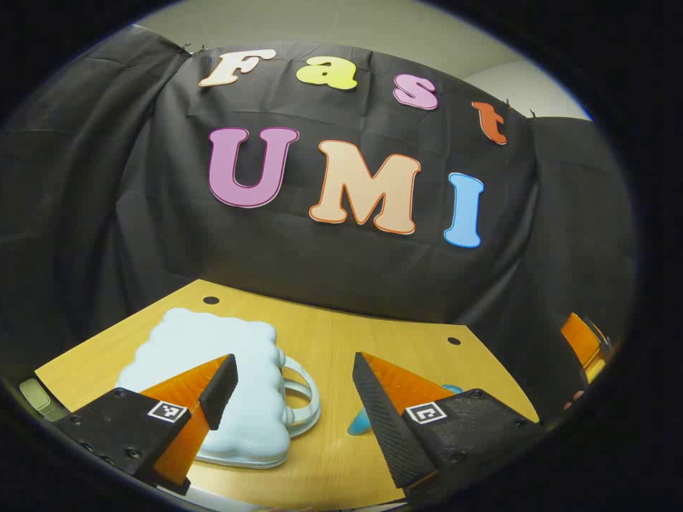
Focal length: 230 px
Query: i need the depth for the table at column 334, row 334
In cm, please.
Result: Around 59 centimetres
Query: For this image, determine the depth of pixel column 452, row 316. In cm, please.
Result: Around 81 centimetres
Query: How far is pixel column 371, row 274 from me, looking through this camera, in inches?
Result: Around 29 inches
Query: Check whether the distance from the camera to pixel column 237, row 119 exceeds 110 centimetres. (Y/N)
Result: N
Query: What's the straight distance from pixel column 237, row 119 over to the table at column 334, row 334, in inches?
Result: Around 32 inches
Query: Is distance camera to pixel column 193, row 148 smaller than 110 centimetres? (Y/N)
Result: Y
